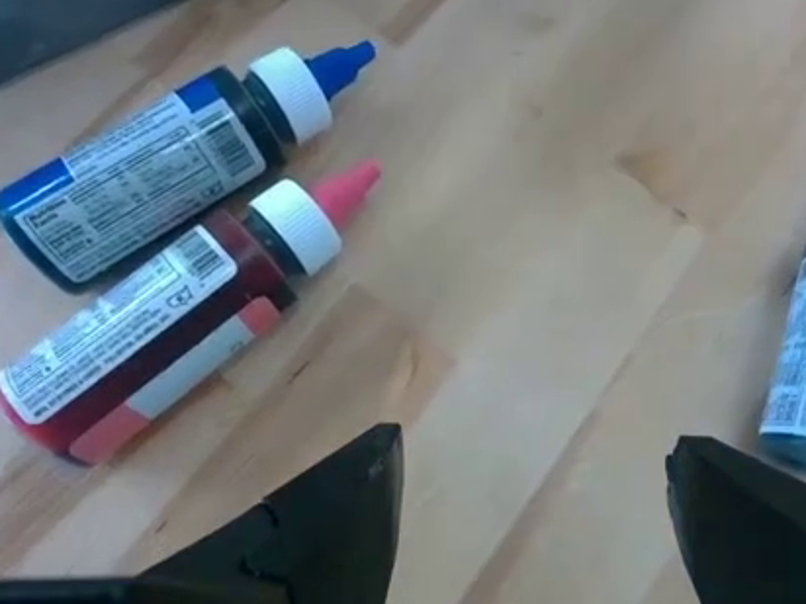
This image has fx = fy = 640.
Suppose the blue-capped bottle seen at column 173, row 153 were carried across to the other side of the gripper. Would the gripper then be to the right of it, as the camera sees it? Answer in JSON.
=> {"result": "no"}
If this picture were rotated 90 degrees counterclockwise, which of the red-capped bottle seen at column 173, row 307 or the blue-capped bottle seen at column 173, row 153 would be further left? Answer in JSON.
=> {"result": "the blue-capped bottle"}
